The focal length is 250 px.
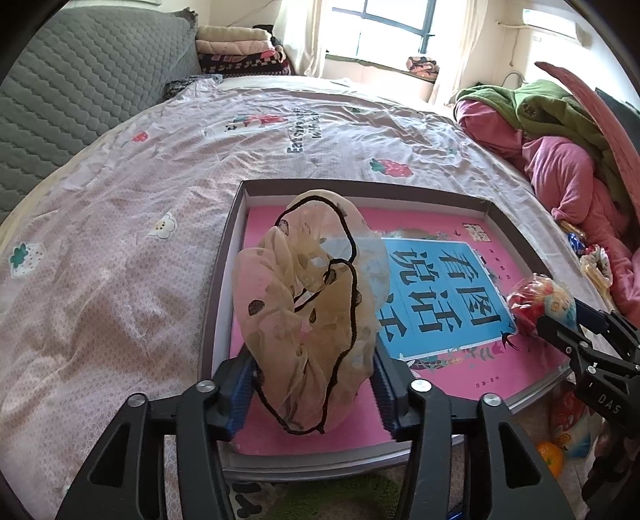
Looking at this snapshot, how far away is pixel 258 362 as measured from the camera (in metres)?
0.093

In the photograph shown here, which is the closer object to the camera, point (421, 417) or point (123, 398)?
point (421, 417)

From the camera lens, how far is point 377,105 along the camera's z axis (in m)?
0.591

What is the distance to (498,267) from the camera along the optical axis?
20.9 cm

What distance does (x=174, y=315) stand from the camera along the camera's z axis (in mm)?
146

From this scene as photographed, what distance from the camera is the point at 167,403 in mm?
67

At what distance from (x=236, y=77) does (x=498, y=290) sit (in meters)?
1.642

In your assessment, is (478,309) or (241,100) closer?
(478,309)

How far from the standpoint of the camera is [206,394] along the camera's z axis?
69mm

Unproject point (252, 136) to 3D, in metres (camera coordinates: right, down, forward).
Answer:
(-0.101, -0.218, 0.339)

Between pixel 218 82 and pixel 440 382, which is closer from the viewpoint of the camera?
pixel 440 382

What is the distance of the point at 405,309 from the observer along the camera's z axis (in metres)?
0.166

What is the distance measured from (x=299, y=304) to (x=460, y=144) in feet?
2.081

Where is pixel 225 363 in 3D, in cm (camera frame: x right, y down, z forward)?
(-3.6, 3.5, 8.8)

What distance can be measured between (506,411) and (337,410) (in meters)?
0.068

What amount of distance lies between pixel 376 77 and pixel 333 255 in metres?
2.903

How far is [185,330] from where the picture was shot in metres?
0.141

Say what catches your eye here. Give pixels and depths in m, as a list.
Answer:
- pink book (440, 288): 0.182 m
- sheer beige scrunchie (312, 304): 0.098 m
- shallow box (224, 280): 0.148 m
- bed (120, 240): 0.173 m
